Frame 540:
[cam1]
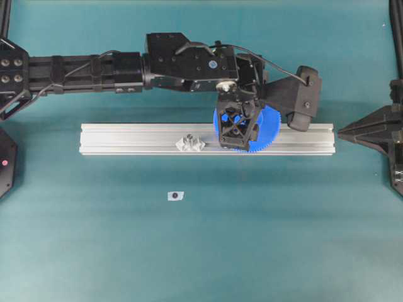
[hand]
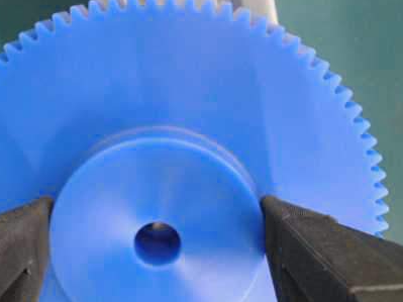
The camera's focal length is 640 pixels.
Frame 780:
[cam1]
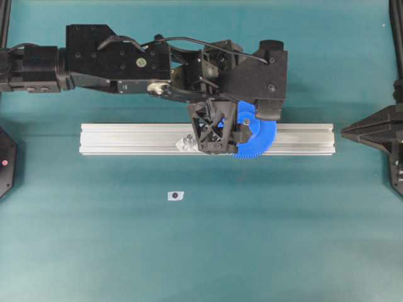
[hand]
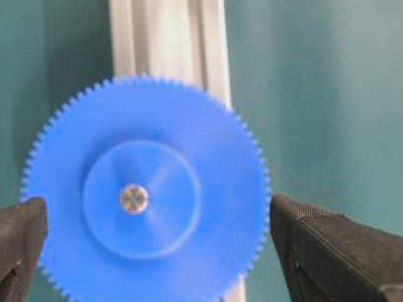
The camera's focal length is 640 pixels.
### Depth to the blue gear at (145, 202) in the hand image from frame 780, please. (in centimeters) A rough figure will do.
29

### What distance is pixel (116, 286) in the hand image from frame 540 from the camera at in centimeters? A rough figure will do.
16

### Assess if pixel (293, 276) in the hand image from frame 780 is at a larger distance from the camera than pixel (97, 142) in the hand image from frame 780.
nope

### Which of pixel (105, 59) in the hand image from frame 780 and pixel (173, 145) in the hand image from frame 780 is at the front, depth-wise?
pixel (173, 145) in the hand image from frame 780

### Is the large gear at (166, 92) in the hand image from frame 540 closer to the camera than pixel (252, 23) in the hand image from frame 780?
yep

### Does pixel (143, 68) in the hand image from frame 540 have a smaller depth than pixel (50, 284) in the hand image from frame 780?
yep

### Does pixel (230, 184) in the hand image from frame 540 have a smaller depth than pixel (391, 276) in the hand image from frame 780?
nope

